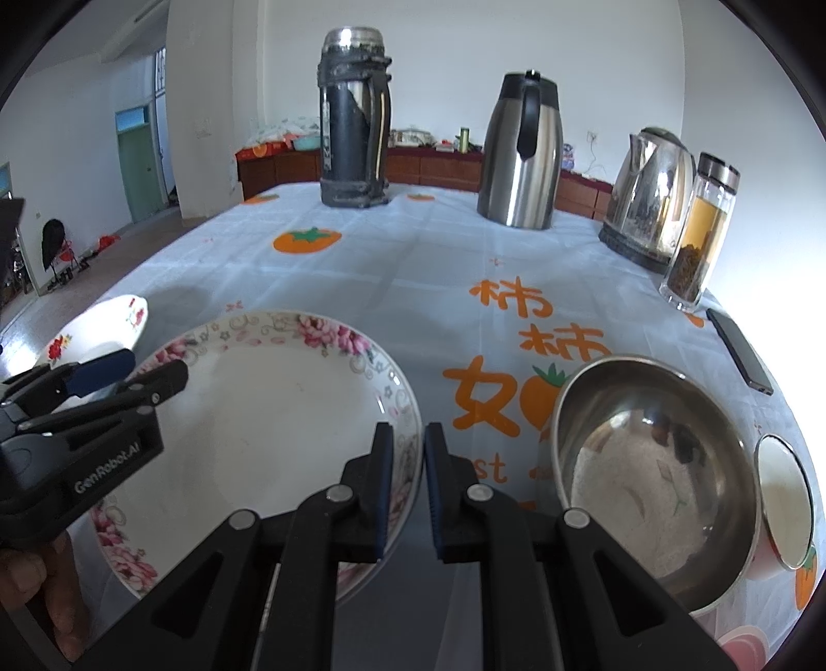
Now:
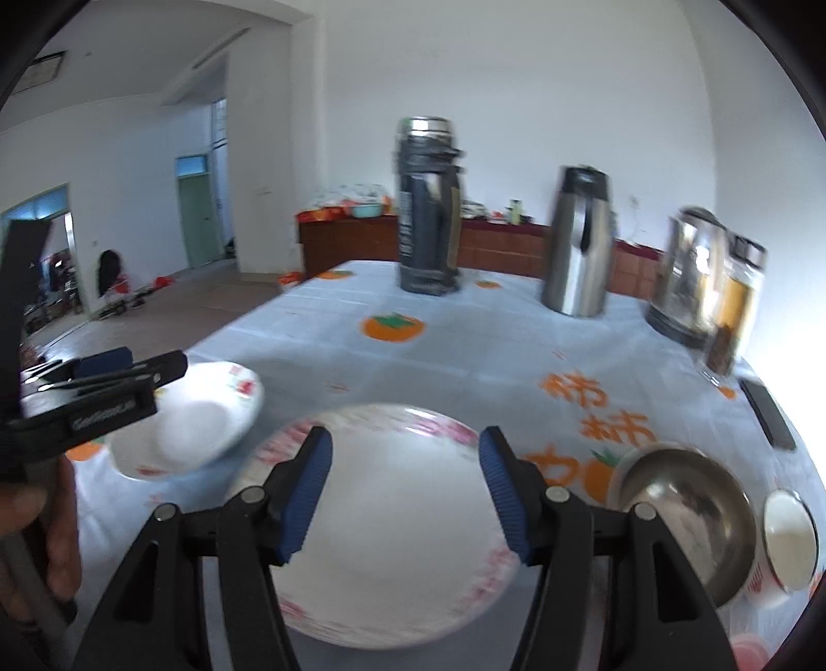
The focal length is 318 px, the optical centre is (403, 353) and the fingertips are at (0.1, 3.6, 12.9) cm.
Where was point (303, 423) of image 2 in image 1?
[177, 344]
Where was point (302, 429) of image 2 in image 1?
[174, 351]
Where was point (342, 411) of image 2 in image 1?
[216, 325]
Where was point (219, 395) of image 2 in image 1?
[119, 333]
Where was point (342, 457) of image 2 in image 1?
[215, 378]
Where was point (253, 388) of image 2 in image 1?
[142, 316]
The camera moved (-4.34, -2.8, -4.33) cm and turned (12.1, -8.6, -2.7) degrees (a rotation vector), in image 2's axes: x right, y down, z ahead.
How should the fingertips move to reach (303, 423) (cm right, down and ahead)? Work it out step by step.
Match in image 1: (177, 344)
Lens distortion: too large to triangulate
Depth: about 22.3 cm
Right of the camera: about -7.4 cm
Down from the camera: about 5.2 cm
Offset = (right, down, depth) - fingertips = (-7.4, 5.2, 22.3) - (0.1, 3.6, 12.9) = (-7.5, 1.6, 9.4) cm
Between the fingers? no
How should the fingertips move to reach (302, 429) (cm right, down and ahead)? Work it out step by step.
Match in image 1: (174, 351)
Lens distortion: too large to triangulate
Depth: about 22.0 cm
Right of the camera: about -7.5 cm
Down from the camera: about 5.6 cm
Offset = (right, down, depth) - fingertips = (-7.5, 5.6, 22.0) - (0.1, 3.6, 12.9) = (-7.6, 2.0, 9.1) cm
Between the fingers? no
